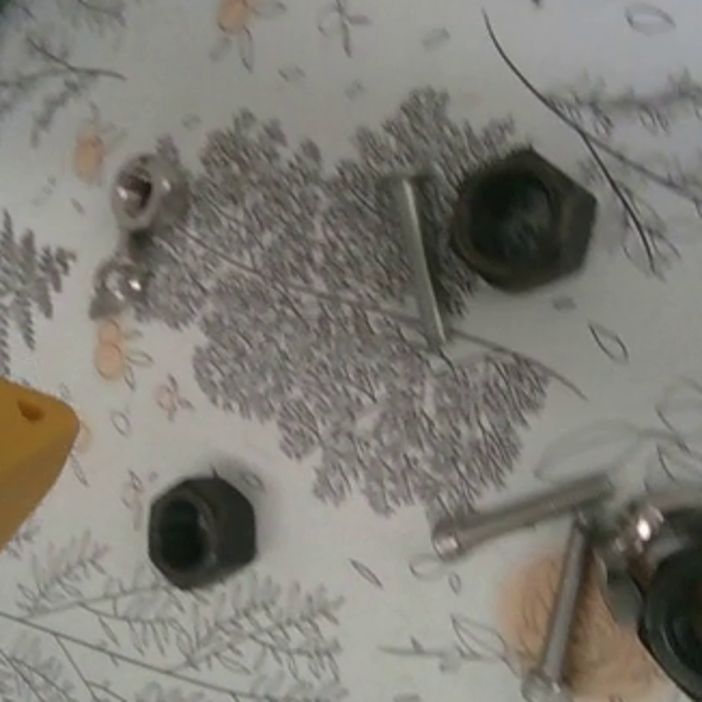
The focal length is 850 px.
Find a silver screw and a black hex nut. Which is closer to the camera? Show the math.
Silver screw: pixel (457, 539), depth ~ 16.3 cm
Black hex nut: pixel (203, 535), depth ~ 20.7 cm
Depths: 16.3 < 20.7
Closer to the camera: silver screw
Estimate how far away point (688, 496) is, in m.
0.14
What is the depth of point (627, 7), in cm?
15.6
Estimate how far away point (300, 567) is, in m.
0.19
